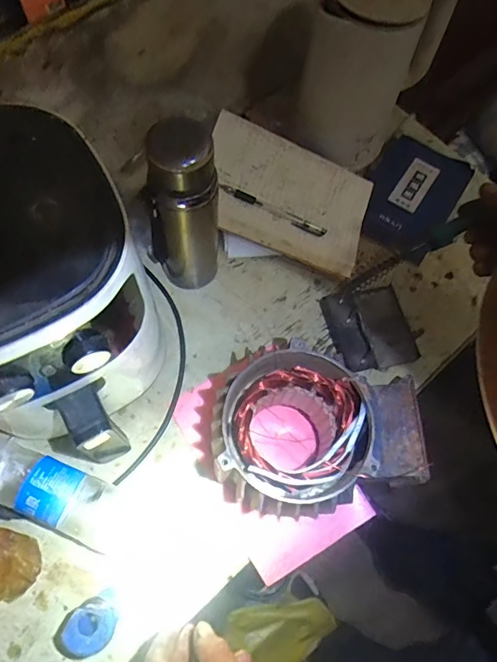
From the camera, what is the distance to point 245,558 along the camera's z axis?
52.1cm

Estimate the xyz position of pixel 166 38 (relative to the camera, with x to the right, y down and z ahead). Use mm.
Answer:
(-100, -355, 569)

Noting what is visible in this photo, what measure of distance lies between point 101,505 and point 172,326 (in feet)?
0.764

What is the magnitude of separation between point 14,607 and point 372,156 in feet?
2.467

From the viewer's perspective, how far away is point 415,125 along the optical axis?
0.767 m

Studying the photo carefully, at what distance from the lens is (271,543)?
0.525 m

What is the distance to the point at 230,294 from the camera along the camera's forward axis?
64.6 cm

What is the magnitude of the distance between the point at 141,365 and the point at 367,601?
945 millimetres

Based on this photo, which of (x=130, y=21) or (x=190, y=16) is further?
(x=190, y=16)

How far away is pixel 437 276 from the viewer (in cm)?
66.5

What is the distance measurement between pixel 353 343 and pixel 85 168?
39.0 centimetres

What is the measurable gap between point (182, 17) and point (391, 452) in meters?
0.552

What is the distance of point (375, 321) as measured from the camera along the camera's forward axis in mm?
623

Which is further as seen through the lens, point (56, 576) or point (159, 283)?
point (159, 283)

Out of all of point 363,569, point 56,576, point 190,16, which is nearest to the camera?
point 56,576

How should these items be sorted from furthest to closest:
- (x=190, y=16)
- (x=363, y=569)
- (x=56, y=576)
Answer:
1. (x=363, y=569)
2. (x=190, y=16)
3. (x=56, y=576)

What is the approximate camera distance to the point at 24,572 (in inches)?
18.80

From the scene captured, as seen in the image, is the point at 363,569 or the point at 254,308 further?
the point at 363,569

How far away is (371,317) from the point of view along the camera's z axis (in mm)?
626

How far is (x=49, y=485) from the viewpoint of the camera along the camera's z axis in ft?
1.550

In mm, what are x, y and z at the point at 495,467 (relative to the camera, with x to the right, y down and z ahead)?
(612, 338, 1158)

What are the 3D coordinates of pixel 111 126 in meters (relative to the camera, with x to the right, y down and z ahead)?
(-0.178, -0.265, 0.608)
